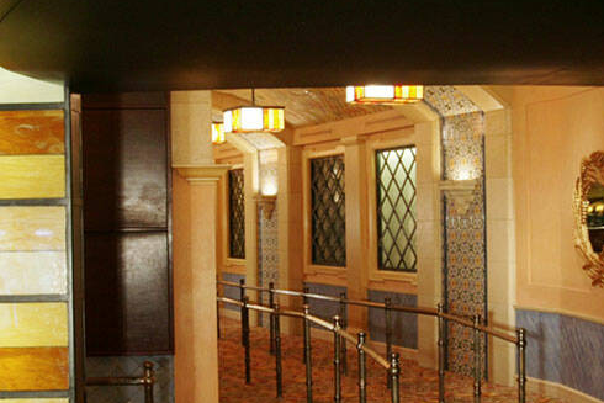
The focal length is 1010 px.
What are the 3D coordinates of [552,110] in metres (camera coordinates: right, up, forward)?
(2.22, 0.81, 8.72)

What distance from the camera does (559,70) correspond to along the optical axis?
14.1ft

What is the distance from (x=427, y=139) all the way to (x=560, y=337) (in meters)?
3.00

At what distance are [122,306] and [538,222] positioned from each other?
13.4 ft

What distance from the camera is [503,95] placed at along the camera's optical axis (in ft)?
30.6

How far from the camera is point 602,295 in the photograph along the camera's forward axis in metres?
7.83

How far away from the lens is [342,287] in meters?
13.2

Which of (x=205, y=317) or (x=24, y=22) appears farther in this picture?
(x=205, y=317)

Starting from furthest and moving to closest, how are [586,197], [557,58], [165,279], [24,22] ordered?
[586,197]
[165,279]
[557,58]
[24,22]

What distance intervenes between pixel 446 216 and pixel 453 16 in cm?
749

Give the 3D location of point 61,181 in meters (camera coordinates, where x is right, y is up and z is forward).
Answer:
(-0.99, 0.09, 4.37)

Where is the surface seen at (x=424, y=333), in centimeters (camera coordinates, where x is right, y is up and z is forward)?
(132, -141, 1080)

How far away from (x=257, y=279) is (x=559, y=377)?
745cm

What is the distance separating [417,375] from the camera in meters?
10.4

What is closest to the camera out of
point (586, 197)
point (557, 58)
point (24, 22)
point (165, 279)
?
point (24, 22)

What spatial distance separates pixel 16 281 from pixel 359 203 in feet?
27.2

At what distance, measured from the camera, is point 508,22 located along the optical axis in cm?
326

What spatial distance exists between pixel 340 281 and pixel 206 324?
654 centimetres

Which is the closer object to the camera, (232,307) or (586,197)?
(586,197)

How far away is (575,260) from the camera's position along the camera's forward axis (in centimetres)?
831

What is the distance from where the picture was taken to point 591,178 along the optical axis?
789 cm

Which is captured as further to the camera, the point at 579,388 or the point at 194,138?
the point at 579,388

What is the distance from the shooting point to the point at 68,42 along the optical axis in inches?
137
